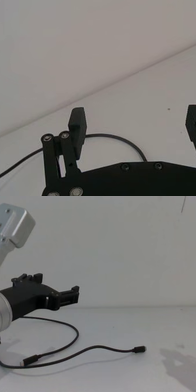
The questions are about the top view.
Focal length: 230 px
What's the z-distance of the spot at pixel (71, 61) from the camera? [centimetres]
Around 46.7cm.

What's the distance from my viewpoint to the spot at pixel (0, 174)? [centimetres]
Depth: 39.2cm.

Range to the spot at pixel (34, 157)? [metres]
0.410m or so.

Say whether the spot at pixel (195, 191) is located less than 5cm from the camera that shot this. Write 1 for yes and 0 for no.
0

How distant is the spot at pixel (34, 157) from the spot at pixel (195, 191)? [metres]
roughly 0.353m

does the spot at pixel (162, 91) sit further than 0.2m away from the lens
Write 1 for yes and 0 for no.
1

